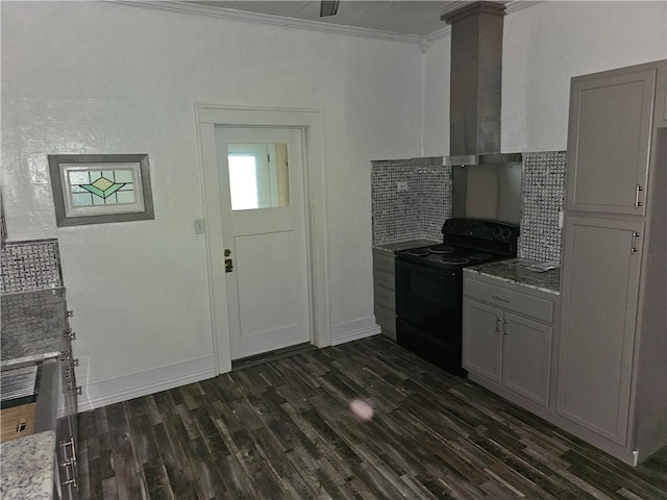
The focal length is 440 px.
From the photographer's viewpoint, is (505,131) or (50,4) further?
(505,131)

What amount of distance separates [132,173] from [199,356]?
4.93 feet

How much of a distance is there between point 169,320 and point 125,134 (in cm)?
139

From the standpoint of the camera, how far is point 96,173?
119 inches

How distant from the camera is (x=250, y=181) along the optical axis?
12.4ft

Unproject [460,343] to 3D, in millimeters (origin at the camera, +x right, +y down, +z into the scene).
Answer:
(971, 715, 3402)

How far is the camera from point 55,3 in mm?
2779

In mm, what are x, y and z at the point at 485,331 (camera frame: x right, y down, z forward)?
(1081, 583, 3164)

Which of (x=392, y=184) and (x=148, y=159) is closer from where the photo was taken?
(x=148, y=159)

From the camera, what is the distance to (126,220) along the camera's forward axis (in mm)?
3148

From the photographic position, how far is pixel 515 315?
2920mm

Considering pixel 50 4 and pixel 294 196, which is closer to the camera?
pixel 50 4

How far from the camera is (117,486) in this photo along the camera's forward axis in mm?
2398

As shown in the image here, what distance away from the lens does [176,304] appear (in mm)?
3422

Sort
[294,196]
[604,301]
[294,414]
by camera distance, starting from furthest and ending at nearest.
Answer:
[294,196] → [294,414] → [604,301]

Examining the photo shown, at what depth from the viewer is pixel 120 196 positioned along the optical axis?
10.2ft

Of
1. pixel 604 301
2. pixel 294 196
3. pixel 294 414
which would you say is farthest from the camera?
pixel 294 196

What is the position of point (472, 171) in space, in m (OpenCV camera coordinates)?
(1.23, -0.69, 3.91)

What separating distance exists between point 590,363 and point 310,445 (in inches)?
67.4

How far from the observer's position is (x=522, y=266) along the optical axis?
3248mm

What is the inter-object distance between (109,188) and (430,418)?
2.69m

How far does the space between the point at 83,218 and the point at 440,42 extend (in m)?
3.33

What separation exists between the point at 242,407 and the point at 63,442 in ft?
5.18
